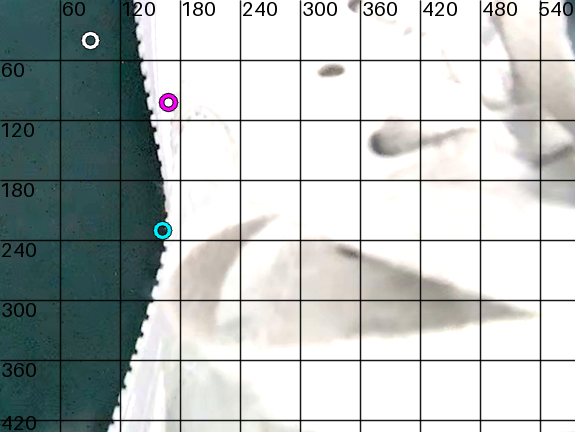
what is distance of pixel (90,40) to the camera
~0.146 m
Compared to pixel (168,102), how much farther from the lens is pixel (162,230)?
~0.048 m
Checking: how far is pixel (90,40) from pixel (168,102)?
~0.057 m
